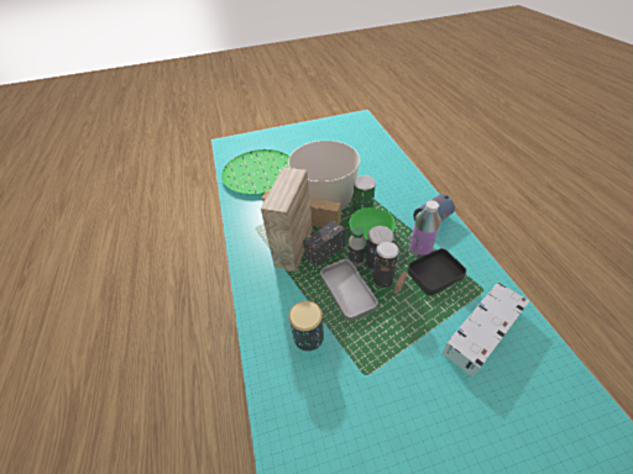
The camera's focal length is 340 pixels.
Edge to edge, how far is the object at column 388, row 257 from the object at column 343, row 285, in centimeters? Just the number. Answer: 2.8
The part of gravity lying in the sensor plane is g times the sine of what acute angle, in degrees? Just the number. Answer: 43
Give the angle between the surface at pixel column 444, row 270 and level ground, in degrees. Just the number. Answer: 0
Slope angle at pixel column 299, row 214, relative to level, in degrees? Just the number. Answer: 90
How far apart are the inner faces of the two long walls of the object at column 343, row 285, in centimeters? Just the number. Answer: 8.6
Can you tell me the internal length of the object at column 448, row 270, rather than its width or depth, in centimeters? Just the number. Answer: 12.5
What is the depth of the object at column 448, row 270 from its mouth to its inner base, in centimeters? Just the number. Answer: 2.3
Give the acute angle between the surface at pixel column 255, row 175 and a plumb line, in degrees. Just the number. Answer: 90
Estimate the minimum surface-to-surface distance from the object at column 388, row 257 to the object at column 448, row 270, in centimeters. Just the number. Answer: 4.8
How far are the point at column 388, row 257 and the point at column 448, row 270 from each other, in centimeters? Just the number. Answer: 22.9
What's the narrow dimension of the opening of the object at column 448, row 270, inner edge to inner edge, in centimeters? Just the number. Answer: 9.6
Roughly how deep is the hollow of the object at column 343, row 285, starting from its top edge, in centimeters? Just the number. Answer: 1.9
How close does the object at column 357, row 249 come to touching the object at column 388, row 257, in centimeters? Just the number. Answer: 5.0
